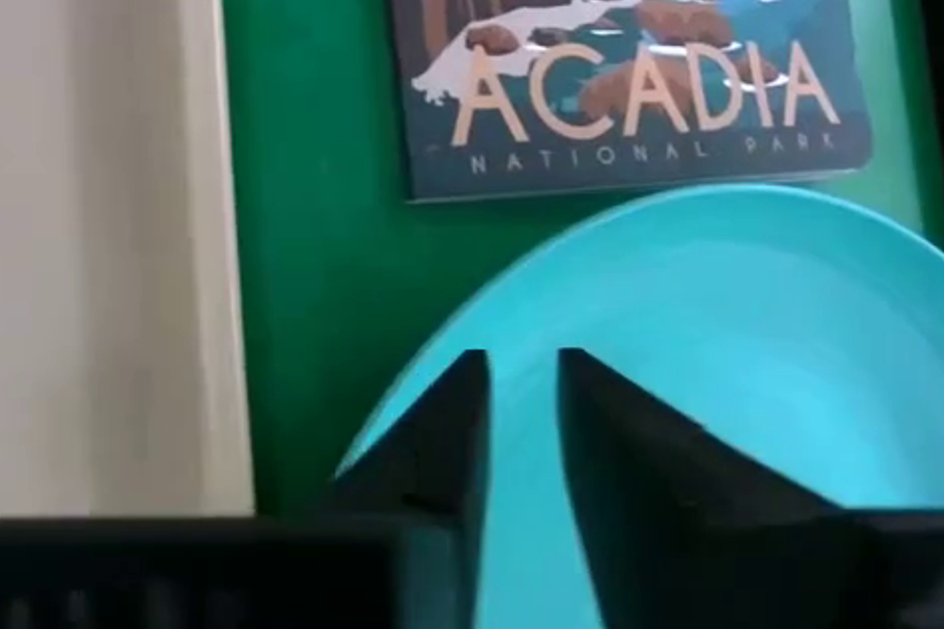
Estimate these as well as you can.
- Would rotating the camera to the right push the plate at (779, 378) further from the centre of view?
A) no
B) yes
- A) no
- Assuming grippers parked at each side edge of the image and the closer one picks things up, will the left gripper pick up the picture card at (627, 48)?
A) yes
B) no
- B) no
